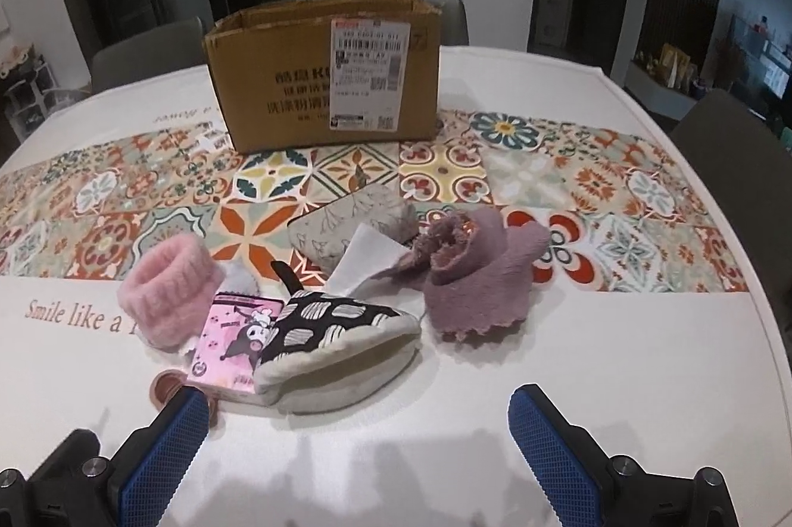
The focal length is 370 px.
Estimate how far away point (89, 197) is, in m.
0.396
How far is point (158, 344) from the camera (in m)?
0.237
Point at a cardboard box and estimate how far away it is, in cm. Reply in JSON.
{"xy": [301, 73], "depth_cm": 31.5}
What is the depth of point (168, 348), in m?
0.257
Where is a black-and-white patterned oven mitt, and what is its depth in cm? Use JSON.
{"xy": [330, 350], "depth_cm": 18.6}
